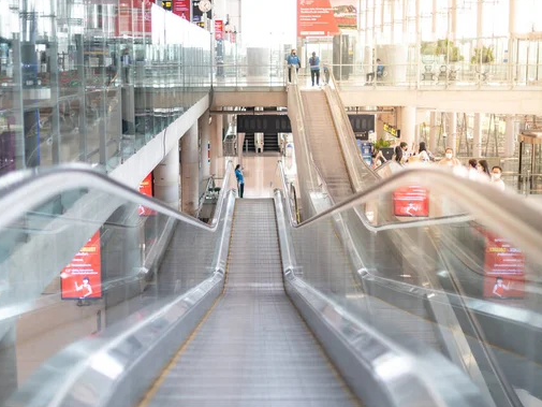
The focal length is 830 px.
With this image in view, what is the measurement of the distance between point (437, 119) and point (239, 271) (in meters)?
30.9

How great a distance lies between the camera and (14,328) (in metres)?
2.54

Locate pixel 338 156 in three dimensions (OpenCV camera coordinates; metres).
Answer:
(1.74, -1.22, 21.29)

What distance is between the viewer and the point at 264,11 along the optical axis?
2452 inches

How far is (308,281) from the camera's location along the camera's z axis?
9.53 m

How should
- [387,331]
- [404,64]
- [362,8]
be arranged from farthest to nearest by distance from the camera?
1. [362,8]
2. [404,64]
3. [387,331]

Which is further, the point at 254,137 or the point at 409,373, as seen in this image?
the point at 254,137

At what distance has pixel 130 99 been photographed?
11.2 m

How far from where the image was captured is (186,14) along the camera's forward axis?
3304 cm

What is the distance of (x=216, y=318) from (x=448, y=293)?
4.90 m

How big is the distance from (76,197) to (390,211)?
2208mm

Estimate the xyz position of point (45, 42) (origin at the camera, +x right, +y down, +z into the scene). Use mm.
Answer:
(-1907, -1362, 6959)

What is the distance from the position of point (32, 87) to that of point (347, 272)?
2.92 meters

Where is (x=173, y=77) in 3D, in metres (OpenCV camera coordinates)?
(-2.02, -2.60, 17.08)

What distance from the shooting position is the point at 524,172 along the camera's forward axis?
894 inches

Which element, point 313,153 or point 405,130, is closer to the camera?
point 313,153

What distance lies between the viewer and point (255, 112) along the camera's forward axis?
3343 cm

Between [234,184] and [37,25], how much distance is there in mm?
29509

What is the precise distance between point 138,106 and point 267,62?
18.7 metres

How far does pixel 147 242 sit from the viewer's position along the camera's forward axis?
5.48 meters

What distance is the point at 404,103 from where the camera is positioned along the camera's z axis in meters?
30.0

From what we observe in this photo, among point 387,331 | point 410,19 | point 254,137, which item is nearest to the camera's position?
point 387,331

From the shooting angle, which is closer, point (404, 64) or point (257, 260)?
point (257, 260)
